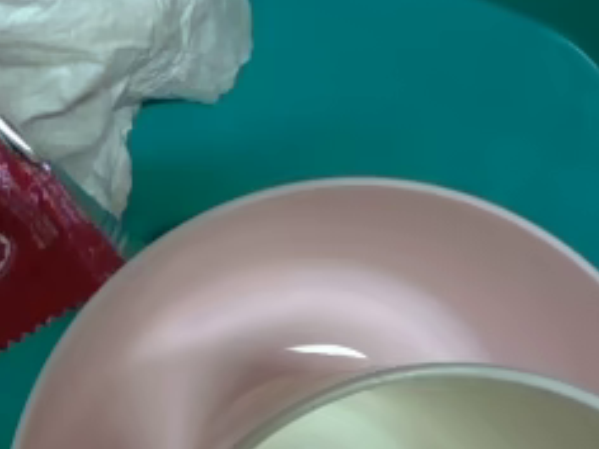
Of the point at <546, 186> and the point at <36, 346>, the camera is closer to the point at <36, 346>.
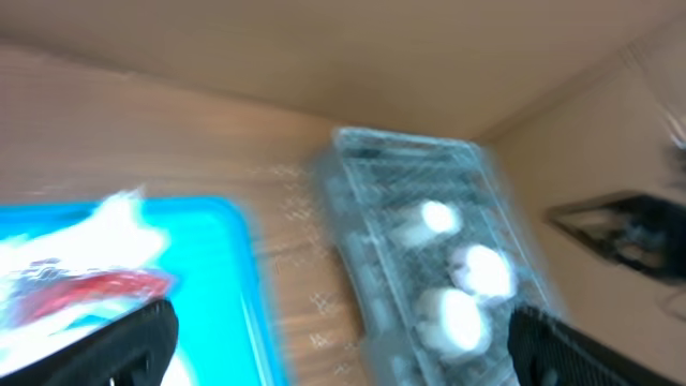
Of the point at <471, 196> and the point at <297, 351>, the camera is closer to the point at <297, 351>.
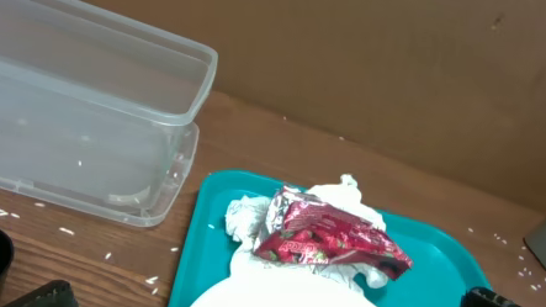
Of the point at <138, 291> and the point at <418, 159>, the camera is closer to the point at <138, 291>.
